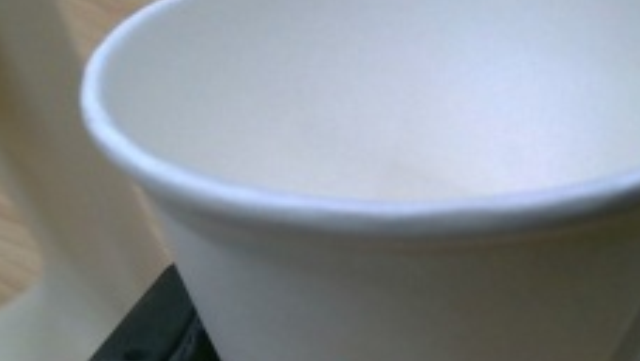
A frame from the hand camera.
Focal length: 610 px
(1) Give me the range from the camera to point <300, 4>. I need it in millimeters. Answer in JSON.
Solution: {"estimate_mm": 91}
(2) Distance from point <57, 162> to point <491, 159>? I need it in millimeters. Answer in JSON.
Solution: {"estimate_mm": 107}
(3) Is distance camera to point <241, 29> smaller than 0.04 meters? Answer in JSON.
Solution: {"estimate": false}
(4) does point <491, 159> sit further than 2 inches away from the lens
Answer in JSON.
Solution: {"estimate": true}
